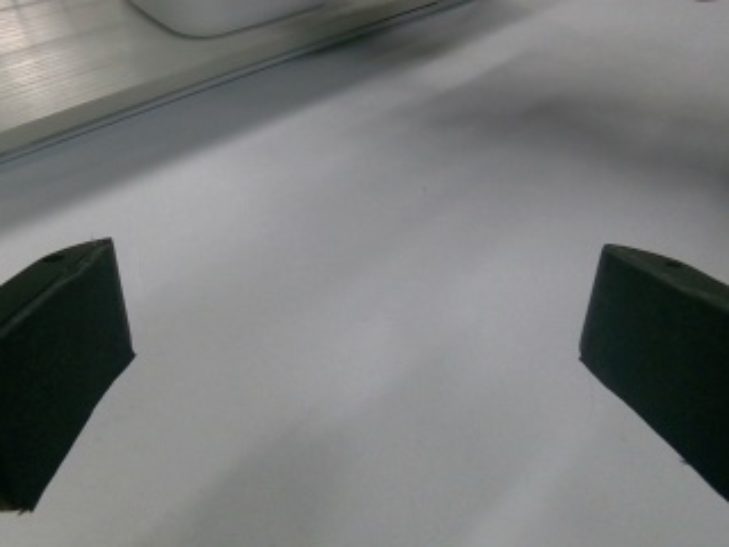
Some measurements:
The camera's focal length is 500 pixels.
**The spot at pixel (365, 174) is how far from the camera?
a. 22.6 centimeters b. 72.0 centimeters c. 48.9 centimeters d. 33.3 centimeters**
a

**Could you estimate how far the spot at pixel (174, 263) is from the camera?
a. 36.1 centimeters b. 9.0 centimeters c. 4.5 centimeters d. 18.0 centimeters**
d

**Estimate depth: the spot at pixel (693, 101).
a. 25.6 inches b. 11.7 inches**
b

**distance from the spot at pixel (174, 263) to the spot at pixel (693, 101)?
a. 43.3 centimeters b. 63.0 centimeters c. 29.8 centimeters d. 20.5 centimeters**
c

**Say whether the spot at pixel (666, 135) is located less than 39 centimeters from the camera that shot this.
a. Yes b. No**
a

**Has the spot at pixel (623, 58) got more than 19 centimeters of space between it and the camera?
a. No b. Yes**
b

